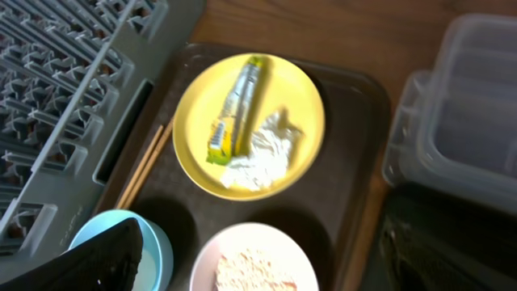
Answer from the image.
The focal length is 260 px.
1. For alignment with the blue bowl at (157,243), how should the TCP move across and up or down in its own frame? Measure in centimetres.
Shift 11.1 cm to the left and 14.9 cm down.
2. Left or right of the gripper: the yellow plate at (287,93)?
Right.
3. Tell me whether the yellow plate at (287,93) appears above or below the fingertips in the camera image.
The yellow plate at (287,93) appears above the fingertips in the camera image.
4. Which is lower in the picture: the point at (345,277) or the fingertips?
The point at (345,277) is lower in the picture.
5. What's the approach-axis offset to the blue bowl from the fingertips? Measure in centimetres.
14.5 cm more.
